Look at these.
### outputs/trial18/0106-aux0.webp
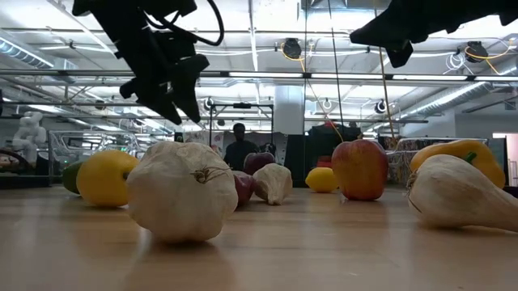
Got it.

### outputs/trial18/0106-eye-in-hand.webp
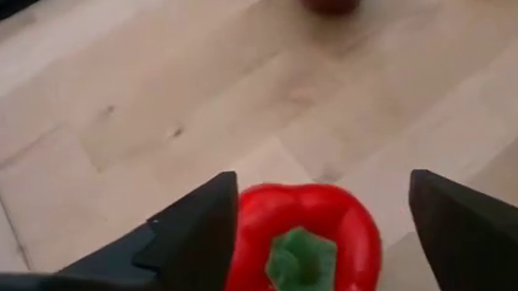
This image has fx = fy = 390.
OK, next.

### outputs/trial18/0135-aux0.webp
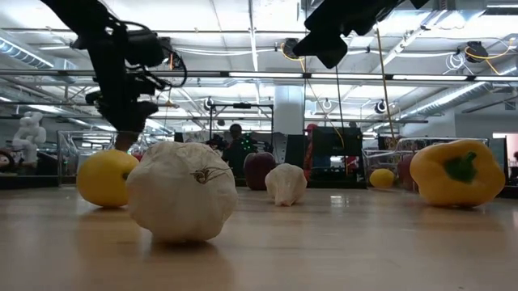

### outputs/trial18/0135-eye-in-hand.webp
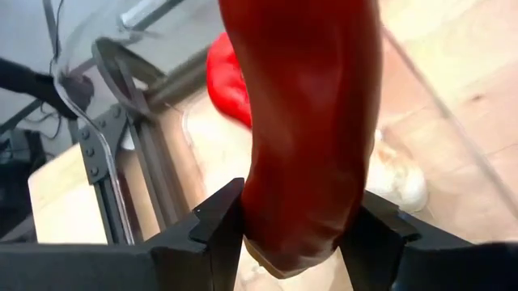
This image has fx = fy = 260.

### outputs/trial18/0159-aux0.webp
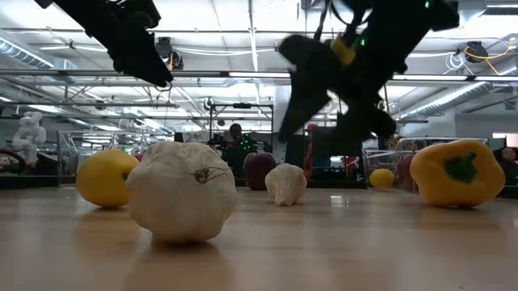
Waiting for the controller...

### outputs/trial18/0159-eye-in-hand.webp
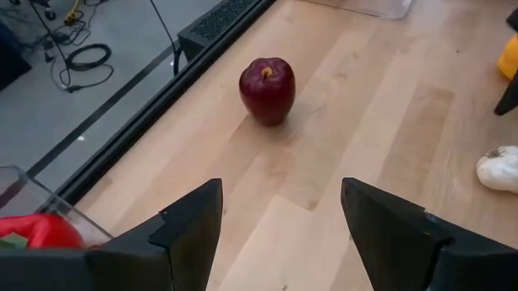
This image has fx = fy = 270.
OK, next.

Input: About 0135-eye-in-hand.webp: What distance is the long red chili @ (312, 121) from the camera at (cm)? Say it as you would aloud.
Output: Six centimetres
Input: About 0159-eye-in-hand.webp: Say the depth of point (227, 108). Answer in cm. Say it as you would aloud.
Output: Forty centimetres
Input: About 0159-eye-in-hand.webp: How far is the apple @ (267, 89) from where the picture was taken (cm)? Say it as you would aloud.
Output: Thirty-one centimetres
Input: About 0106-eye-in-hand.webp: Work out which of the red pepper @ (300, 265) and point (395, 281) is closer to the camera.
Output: The red pepper @ (300, 265)
